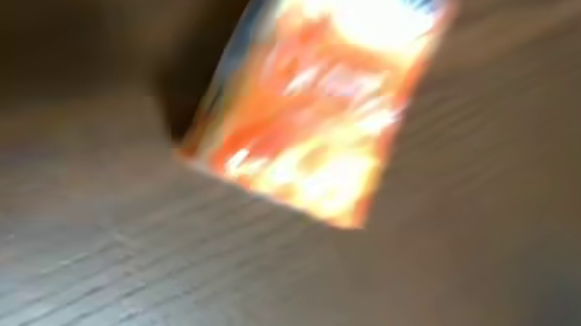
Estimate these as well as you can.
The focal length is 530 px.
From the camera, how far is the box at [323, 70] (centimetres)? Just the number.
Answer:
13.5
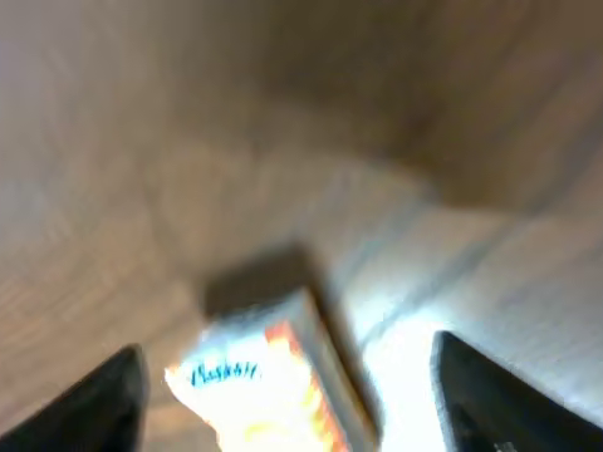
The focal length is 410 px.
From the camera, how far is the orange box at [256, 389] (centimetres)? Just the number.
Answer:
12.8
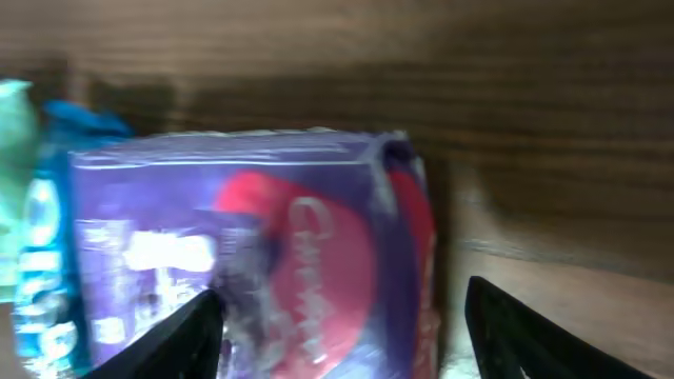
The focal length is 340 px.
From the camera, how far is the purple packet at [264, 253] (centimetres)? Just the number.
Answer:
8.8
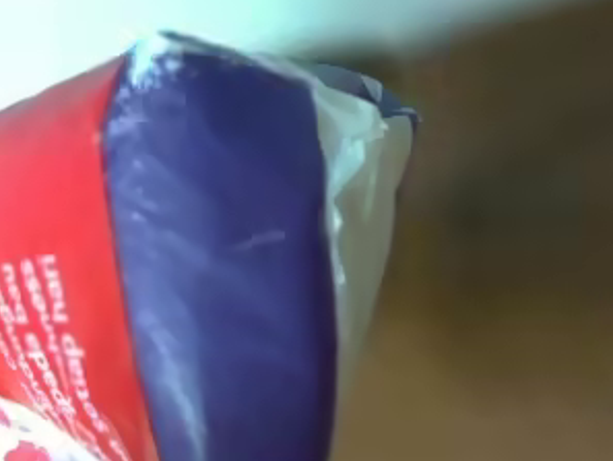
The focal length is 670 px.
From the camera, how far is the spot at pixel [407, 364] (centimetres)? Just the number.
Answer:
32.9
